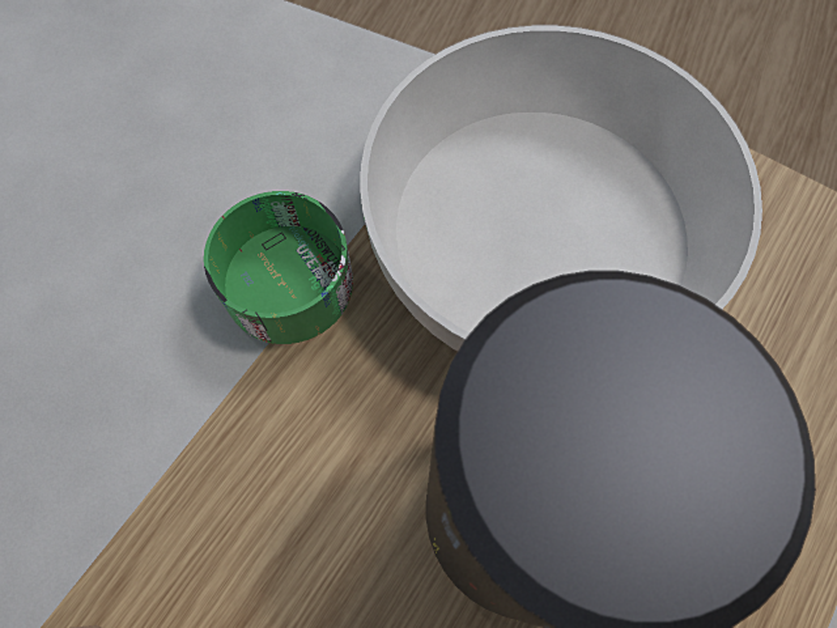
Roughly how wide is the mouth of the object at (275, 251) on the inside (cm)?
4.7 cm
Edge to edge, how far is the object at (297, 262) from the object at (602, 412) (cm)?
6.3 cm
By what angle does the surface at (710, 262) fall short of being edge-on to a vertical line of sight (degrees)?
19 deg
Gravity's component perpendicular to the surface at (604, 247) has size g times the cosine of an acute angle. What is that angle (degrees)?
0 deg
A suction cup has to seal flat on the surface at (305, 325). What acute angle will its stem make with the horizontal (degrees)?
0 deg
